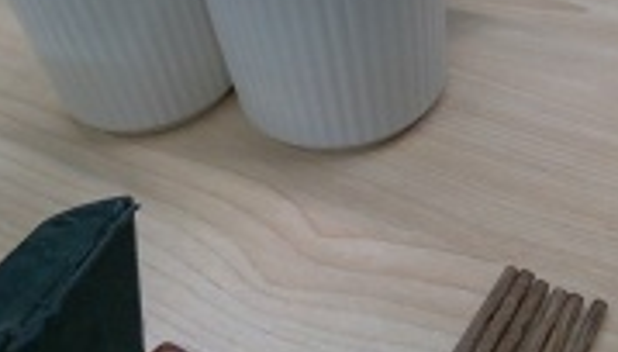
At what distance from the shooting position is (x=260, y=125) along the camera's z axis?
0.291 meters

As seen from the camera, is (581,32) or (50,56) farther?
(581,32)

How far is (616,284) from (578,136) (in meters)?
0.068

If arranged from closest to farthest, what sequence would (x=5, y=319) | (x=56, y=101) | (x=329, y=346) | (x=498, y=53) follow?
1. (x=5, y=319)
2. (x=329, y=346)
3. (x=498, y=53)
4. (x=56, y=101)

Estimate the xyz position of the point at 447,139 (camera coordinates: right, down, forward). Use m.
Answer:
(0.052, -0.014, 0.281)

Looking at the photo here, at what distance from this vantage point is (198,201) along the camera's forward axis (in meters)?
0.281

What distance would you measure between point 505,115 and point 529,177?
0.114 ft

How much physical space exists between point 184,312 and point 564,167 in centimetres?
13.9

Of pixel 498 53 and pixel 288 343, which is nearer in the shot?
pixel 288 343

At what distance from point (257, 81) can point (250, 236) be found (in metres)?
0.056

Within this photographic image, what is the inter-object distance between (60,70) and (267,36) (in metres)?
0.095

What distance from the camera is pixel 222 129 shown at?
310 mm

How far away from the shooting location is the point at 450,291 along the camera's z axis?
0.231 m

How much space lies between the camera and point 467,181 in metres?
0.264

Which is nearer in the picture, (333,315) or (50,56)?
(333,315)

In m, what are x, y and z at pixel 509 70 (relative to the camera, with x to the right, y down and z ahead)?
(0.082, -0.043, 0.304)

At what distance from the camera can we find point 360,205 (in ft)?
0.870

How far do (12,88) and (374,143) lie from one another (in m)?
0.183

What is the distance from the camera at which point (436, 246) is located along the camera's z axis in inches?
9.66

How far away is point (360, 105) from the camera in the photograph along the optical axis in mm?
265

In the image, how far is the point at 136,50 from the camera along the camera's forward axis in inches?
11.09

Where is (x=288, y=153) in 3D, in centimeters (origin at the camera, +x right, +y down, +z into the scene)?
(-0.8, -0.9, 29.1)

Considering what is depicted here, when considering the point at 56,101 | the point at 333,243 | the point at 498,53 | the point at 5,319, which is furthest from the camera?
the point at 56,101
